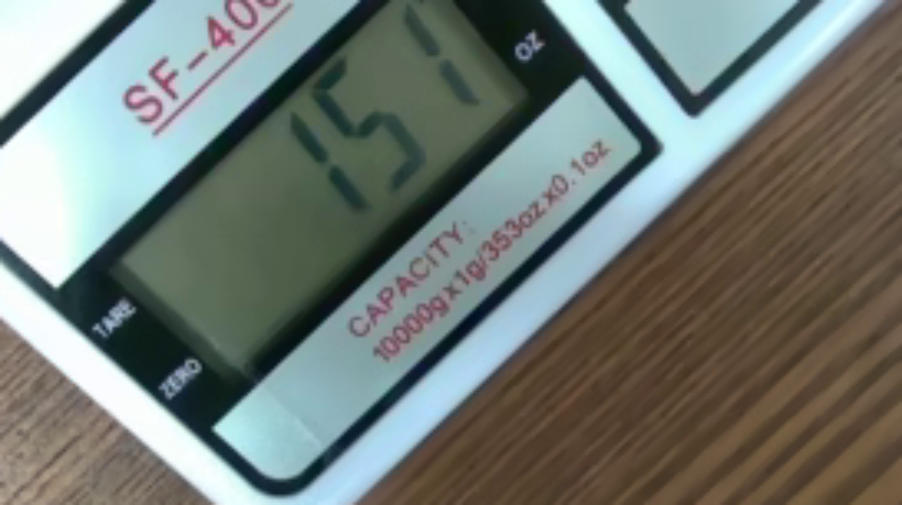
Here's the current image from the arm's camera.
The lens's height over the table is 154mm.
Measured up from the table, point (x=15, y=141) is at 23mm.
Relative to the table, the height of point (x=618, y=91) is 17mm.
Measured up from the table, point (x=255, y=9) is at 22mm.
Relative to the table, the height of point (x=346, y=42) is 21mm.
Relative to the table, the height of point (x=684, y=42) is 17mm.
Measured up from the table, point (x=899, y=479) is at 0mm.
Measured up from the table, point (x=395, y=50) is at 20mm.
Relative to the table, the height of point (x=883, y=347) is 0mm.
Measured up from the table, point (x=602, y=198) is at 16mm.
